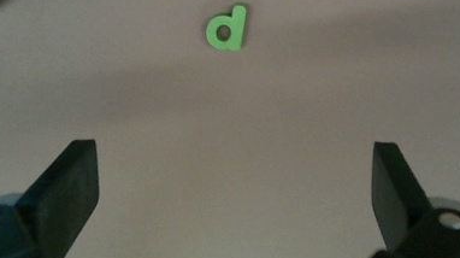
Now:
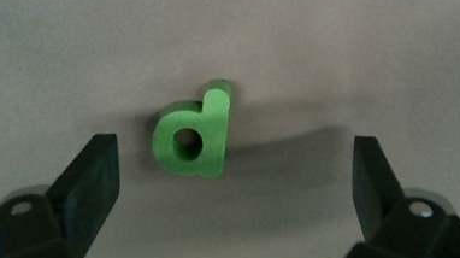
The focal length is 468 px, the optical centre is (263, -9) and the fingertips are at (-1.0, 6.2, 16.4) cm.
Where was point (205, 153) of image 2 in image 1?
[232, 38]
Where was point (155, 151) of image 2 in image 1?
[207, 35]
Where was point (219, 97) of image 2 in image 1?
[240, 9]
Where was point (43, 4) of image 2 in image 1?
out of view
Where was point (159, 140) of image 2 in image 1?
[209, 30]
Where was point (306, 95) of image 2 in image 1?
[282, 13]
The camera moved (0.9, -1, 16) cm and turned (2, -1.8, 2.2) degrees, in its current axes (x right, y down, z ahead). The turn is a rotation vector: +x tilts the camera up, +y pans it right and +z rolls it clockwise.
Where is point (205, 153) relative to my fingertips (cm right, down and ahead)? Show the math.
Same point in image 1: (232, 38)
Lens distortion: small
Without the rotation = (232, 38) rotated by (-2, 1.8, -2.2) degrees = (249, 55)
Shift in y = 55 - 153 = -98 px
Pixels from centre = 55 - (-9) = 64 px
Depth = (focal length * move down - pixels from centre * move ahead) / shift = (468 * (-1) - 64 * 16) / (-98) = (-468 - 1024) / (-98) = -1492 / (-98) = 15.2 cm
Right of the camera = (x - centre x) * depth / focal length = (205 - 263) * 15.2 / 468 = -1.9 cm
Down from the camera = (y - centre y) * depth / focal length = (153 - (-9)) * 15.2 / 468 = 5.3 cm
Offset = (right, down, depth) - fingertips = (-1.9, 5.3, 15.2) - (-1.0, 6.2, 16.4) = (-0.9, -0.9, -1.2) cm
If I closed now, would that point be between the fingertips? maybe
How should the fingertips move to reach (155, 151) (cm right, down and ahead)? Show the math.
Same point in image 1: (207, 35)
Lens distortion: small
Without the rotation = (207, 35) rotated by (-2, 1.8, -2.2) degrees = (224, 53)
Shift in y = 53 - 151 = -98 px
Pixels from centre = 53 - (-9) = 62 px
Depth = (focal length * move down - pixels from centre * move ahead) / shift = (468 * (-1) - 62 * 16) / (-98) = (-468 - 992) / (-98) = -1460 / (-98) = 14.9 cm
Right of the camera = (x - centre x) * depth / focal length = (155 - 263) * 14.9 / 468 = -3.4 cm
Down from the camera = (y - centre y) * depth / focal length = (151 - (-9)) * 14.9 / 468 = 5.1 cm
Offset = (right, down, depth) - fingertips = (-3.4, 5.1, 14.9) - (-1.0, 6.2, 16.4) = (-2.4, -1.1, -1.5) cm
If I closed now, would that point be between the fingertips? maybe
